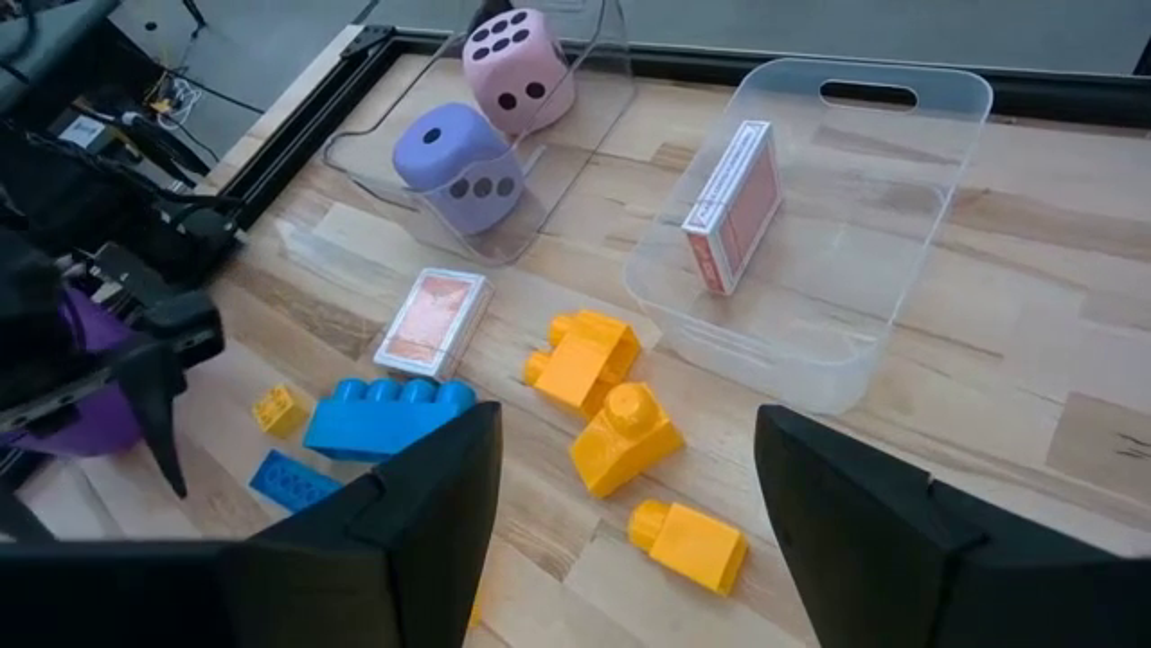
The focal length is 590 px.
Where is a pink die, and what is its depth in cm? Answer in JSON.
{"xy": [517, 74], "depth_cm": 50.7}
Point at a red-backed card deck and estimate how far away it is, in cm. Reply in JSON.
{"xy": [441, 312], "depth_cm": 45.9}
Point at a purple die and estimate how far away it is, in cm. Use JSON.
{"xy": [454, 159], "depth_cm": 45.2}
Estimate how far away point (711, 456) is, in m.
0.345
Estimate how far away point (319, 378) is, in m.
0.502
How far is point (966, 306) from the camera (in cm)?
33.4
